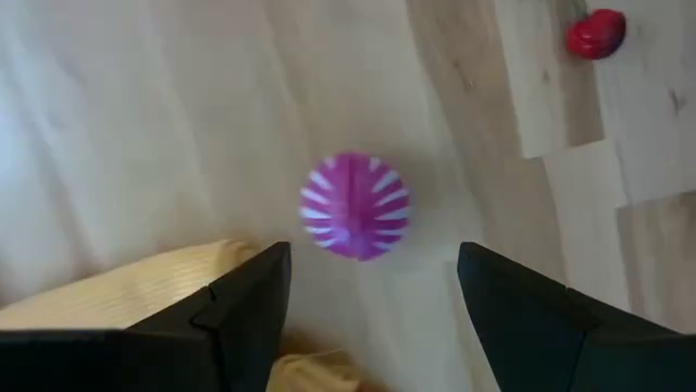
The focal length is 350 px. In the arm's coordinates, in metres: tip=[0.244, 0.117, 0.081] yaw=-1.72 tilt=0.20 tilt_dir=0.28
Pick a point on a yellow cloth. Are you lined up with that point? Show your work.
Yellow cloth: pixel (120, 294)
Where the gripper would land: (383, 223)
Offset right in the image ≈ -0.135 m
Offset up in the image ≈ -0.042 m
Image right, in the arm's axes = (cos(yaw), sin(yaw)) = (cos(-1.72), sin(-1.72)) = (-0.149, -0.989)
Image up, in the arm's axes = (-sin(yaw), cos(yaw)) = (0.989, -0.149)
Move = offset right · image right + offset up · image up = -0.135 · (-0.149, -0.989) + (-0.042) · (0.989, -0.149) = (-0.021, 0.140) m
New position = tip + move = (0.244, 0.117) + (-0.021, 0.140) = (0.223, 0.257) m
Length of the move = √((-0.021)² + 0.140²) = 0.142 m
Lined up (within 0.02 m)? 0.142 ≥ 0.02, so no
